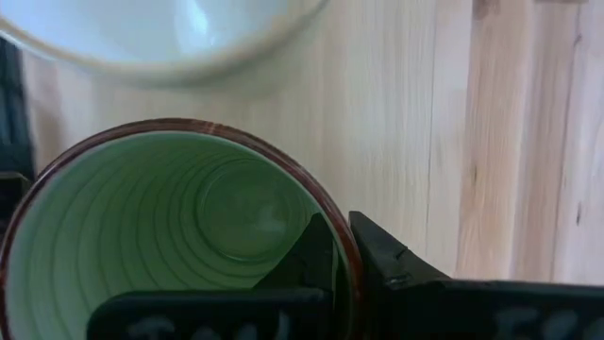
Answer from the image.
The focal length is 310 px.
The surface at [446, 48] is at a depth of 8.6 inches.
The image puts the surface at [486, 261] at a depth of 9.5 inches.
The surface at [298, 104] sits 8.8 inches from the camera.
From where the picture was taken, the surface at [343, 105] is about 8.8 inches away.
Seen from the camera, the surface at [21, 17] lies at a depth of 8.4 inches.
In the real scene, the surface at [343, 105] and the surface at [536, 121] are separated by 5.7 inches, point to point.
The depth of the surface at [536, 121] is 8.9 inches.
